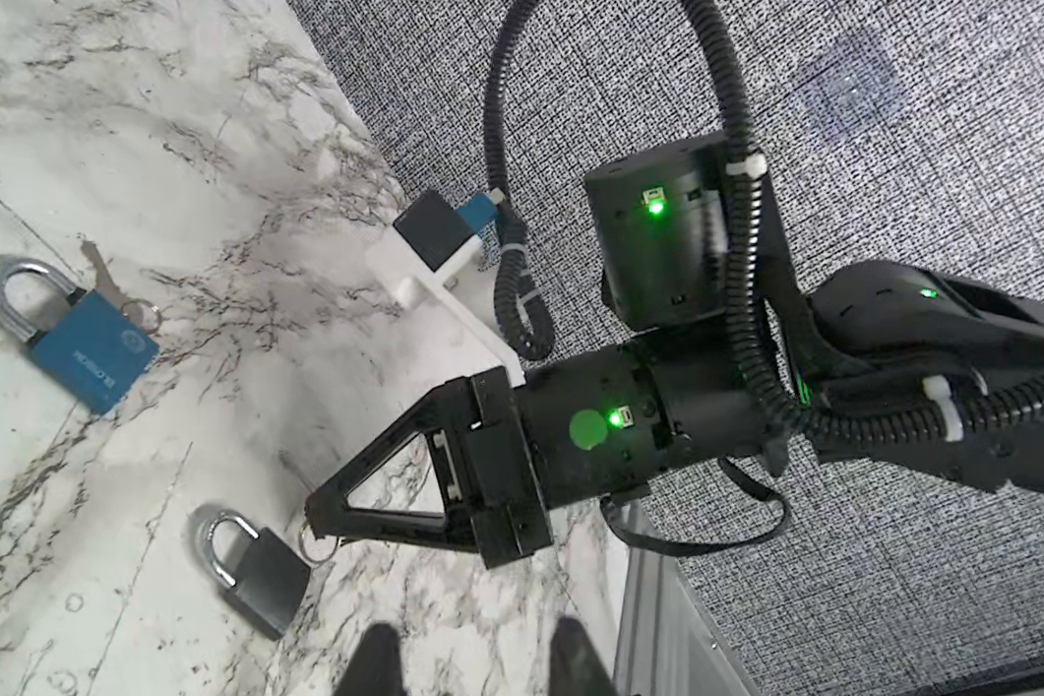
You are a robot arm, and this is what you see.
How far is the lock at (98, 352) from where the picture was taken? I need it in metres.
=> 0.254
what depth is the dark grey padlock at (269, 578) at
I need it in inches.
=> 10.8
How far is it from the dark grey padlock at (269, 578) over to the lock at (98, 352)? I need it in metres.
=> 0.109
